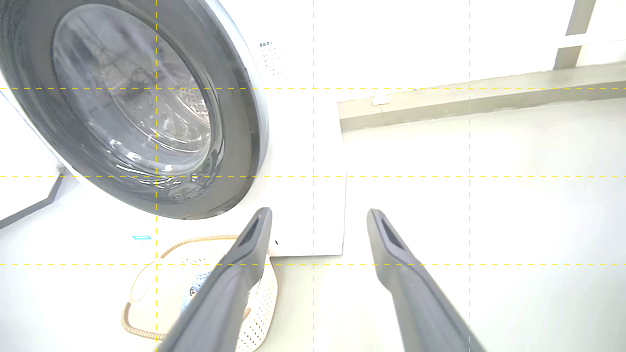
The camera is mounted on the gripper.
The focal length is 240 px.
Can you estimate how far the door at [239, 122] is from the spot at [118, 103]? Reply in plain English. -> Straight line: 302 mm.
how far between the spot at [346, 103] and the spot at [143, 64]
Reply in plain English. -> 948 mm or so.
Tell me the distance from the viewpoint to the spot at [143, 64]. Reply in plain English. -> Maybe 403 mm.
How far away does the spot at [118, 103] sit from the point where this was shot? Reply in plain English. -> Somewhere near 463 mm.
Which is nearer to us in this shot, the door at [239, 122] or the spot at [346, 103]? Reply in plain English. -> Pretty sure it's the door at [239, 122].
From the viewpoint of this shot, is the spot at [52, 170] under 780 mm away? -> no
